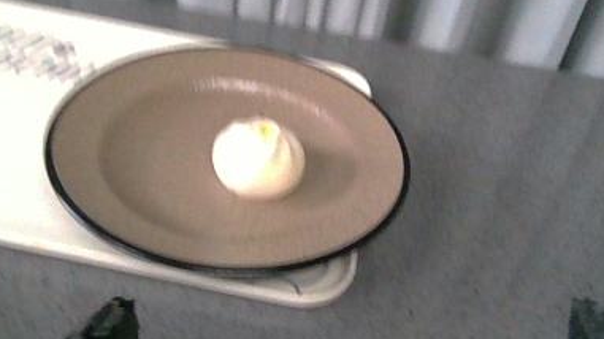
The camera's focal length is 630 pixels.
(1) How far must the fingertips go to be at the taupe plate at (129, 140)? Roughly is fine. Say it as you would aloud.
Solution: Thirty-five centimetres
